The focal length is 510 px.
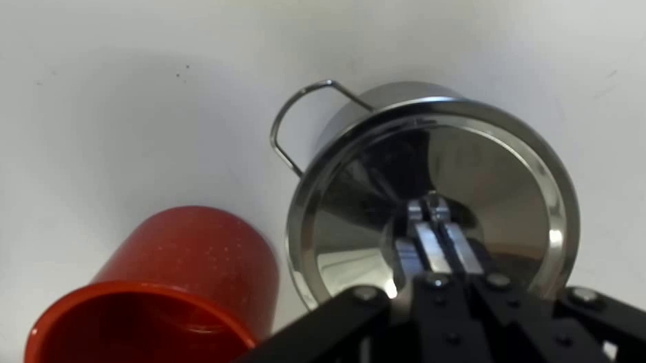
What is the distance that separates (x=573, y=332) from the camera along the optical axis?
0.098m

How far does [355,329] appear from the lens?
10.8 cm

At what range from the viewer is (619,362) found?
0.353 ft

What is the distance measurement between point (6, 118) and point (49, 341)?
109 mm

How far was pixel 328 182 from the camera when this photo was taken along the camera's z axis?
0.173m

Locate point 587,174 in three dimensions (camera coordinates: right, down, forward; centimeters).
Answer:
(12.2, -0.3, 22.9)

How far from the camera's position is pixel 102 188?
9.72 inches

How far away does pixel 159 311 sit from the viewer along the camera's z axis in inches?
10.42

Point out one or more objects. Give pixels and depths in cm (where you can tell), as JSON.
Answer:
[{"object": "silver lid", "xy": [500, 172], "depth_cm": 17.0}, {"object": "silver pot", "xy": [406, 93]}, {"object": "red cup", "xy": [196, 255], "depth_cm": 20.4}]

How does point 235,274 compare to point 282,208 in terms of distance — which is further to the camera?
point 282,208

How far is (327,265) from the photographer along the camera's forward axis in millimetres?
182

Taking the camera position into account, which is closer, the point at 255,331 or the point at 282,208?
the point at 255,331

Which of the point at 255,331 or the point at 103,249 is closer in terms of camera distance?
the point at 255,331

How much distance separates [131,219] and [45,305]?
0.075 metres

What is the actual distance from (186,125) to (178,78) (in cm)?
2.1

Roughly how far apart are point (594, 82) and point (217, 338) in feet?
0.712

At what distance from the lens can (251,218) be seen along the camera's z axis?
24.9 centimetres

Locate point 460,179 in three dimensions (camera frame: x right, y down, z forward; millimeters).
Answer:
(47, -1, 171)
